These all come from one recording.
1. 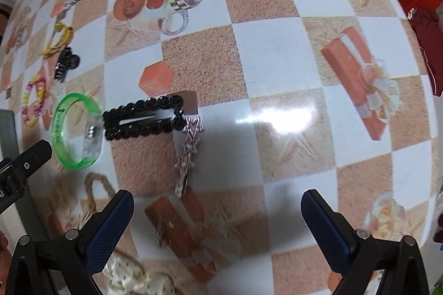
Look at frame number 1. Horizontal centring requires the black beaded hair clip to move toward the right.
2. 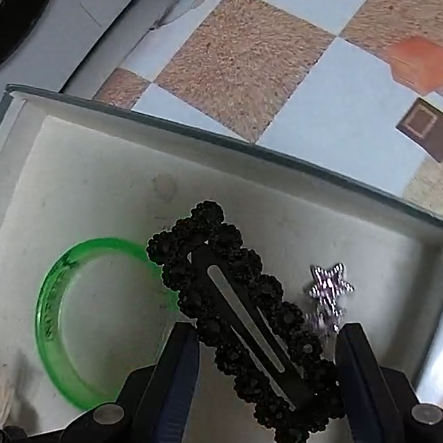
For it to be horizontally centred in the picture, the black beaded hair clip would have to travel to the left.
